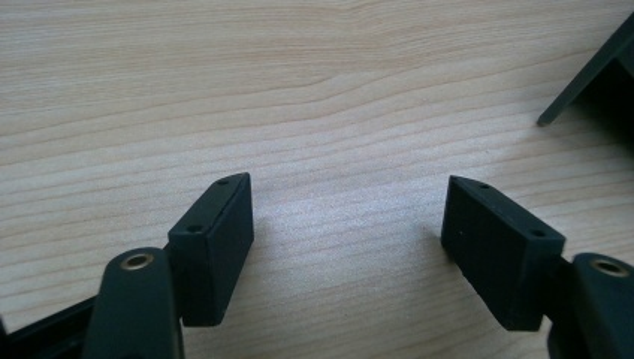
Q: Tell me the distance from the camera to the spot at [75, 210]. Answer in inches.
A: About 4.4 inches
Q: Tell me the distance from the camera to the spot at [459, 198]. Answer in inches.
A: About 3.2 inches
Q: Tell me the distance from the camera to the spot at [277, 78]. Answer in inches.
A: About 5.7 inches
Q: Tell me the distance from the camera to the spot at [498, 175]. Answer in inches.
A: About 4.7 inches
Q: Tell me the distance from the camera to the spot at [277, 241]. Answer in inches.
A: About 4.2 inches
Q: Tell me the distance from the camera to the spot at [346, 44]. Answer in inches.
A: About 6.1 inches
